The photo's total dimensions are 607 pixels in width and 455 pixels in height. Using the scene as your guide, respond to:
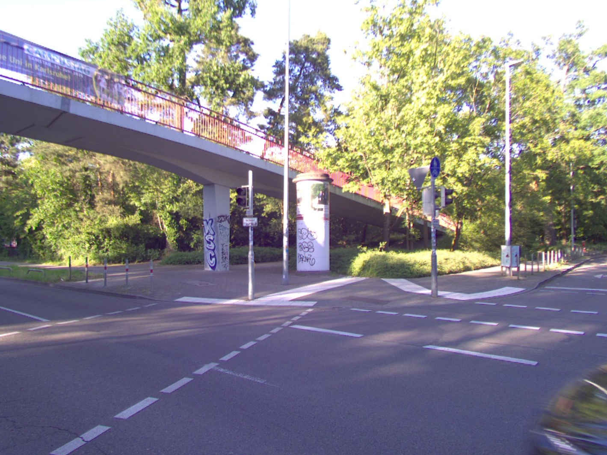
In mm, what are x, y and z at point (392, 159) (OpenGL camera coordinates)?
(3760, 2810, -18661)

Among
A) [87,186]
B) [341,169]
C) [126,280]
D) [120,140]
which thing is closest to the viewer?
[120,140]

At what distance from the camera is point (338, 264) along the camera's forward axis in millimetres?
19079

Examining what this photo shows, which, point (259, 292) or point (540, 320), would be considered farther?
point (259, 292)

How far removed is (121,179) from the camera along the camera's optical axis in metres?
25.6

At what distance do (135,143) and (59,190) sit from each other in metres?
14.4

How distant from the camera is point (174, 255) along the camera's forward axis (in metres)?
27.1

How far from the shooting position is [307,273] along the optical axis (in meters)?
17.1

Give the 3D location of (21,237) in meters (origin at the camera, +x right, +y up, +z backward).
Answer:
(-19.36, -0.63, -27.56)

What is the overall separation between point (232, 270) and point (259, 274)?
8.53 ft

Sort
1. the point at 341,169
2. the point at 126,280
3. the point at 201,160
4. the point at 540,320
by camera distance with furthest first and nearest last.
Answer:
the point at 341,169
the point at 201,160
the point at 126,280
the point at 540,320

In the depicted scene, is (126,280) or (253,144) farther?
(253,144)

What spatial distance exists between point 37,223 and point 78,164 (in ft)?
14.2

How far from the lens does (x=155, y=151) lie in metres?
15.7

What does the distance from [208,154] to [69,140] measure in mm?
5021

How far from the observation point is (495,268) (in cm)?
2342

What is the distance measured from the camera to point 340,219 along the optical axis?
33.3 meters

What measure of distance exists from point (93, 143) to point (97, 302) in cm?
577

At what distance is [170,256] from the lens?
88.1 feet

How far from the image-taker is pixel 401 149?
70.6 feet

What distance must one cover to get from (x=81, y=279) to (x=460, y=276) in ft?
50.5

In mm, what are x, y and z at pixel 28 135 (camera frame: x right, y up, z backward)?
(-9048, 2971, -13288)

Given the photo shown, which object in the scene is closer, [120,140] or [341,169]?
[120,140]
